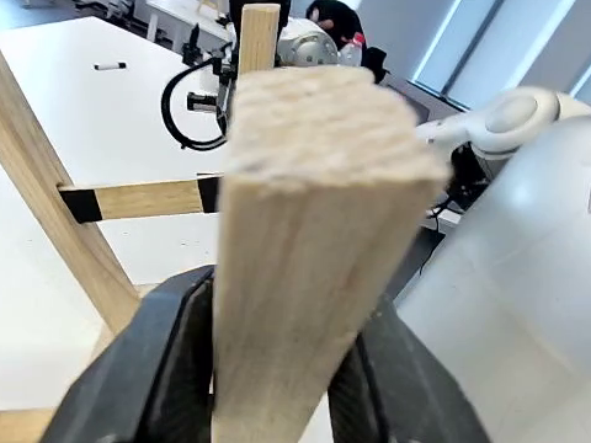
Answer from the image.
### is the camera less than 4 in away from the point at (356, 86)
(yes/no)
yes

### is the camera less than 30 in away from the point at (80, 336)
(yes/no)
yes

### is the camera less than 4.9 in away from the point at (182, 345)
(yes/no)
yes

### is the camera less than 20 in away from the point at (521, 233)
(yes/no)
yes

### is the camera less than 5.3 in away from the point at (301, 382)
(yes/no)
yes

